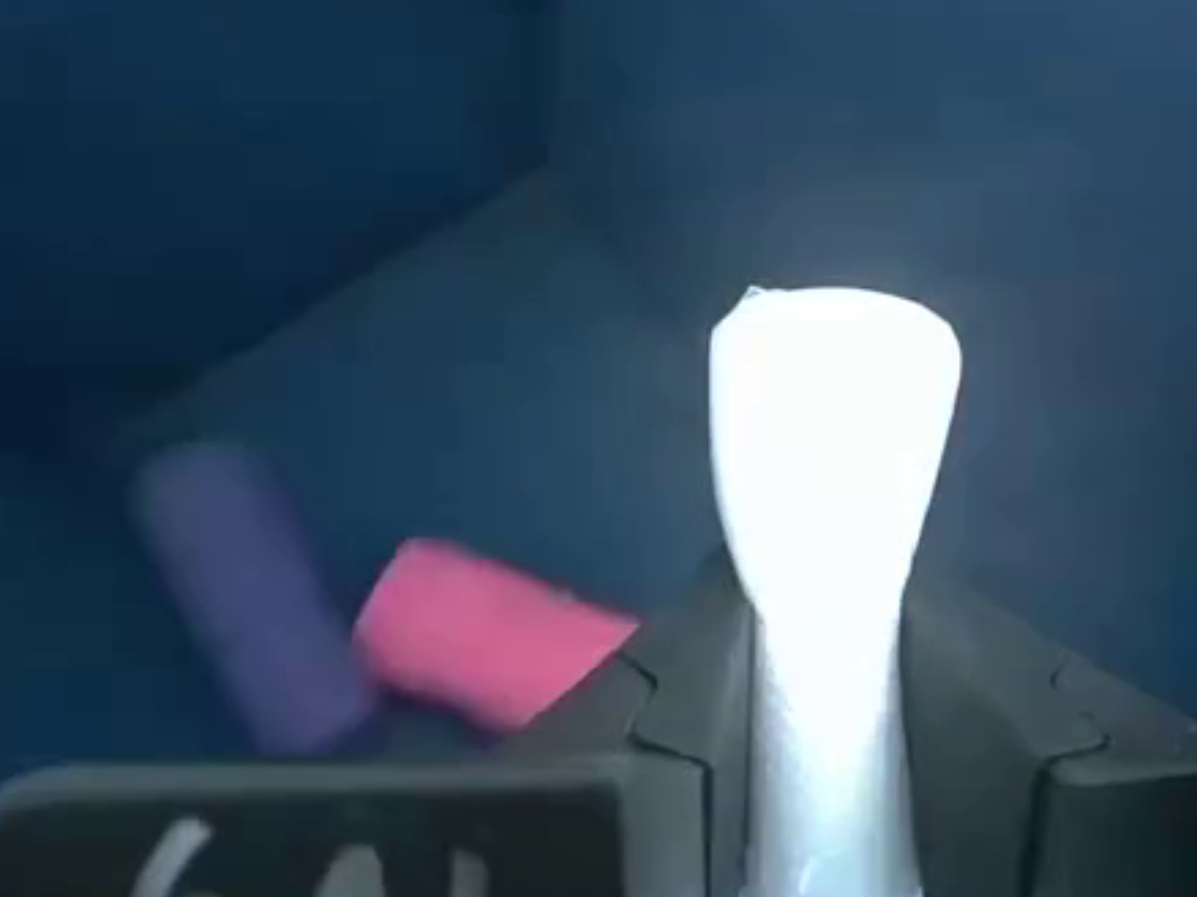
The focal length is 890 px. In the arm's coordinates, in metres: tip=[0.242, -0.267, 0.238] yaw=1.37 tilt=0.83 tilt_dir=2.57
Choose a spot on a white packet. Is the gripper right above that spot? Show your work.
White packet: pixel (832, 445)
Where the gripper would land: (809, 572)
Gap right in the picture ≈ -0.007 m (measured parallel to the ground, though from here the point appears right of the landing spot)
Gap up in the picture ≈ 0.009 m
Picture right, in the arm's axes = (cos(yaw), sin(yaw)) = (cos(1.37), sin(1.37)) = (0.199, 0.980)
Picture up, in the arm's axes = (-sin(yaw), cos(yaw)) = (-0.980, 0.199)
Move = gap right * picture right + gap up * picture up = -0.007 * (0.199, 0.980) + 0.009 * (-0.980, 0.199) = (-0.010, -0.005) m
Goal = tip + move = (0.242, -0.267) + (-0.010, -0.005) = (0.232, -0.272) m
Length of the move = sqrt((-0.010)^2 + (-0.005)^2) = 0.011 m
Lined up (within 0.02 m)? 0.011 < 0.02, so yes
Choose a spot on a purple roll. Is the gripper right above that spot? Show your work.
Purple roll: pixel (260, 595)
Where the gripper would land: (809, 572)
Gap right in the picture ≈ -0.084 m
Gap up in the picture ≈ 0.031 m (measured parallel to the ground, though from here the point appears below the landing spot)
Picture right, in the arm's axes = (cos(yaw), sin(yaw)) = (cos(1.37), sin(1.37)) = (0.199, 0.980)
Picture up, in the arm's axes = (-sin(yaw), cos(yaw)) = (-0.980, 0.199)
Move = gap right * picture right + gap up * picture up = -0.084 * (0.199, 0.980) + 0.031 * (-0.980, 0.199) = (-0.047, -0.076) m
Goal = tip + move = (0.242, -0.267) + (-0.047, -0.076) = (0.195, -0.343) m
Length of the move = sqrt((-0.047)^2 + (-0.076)^2) = 0.089 m
Lined up (within 0.02 m)? 0.089 >= 0.02, so no
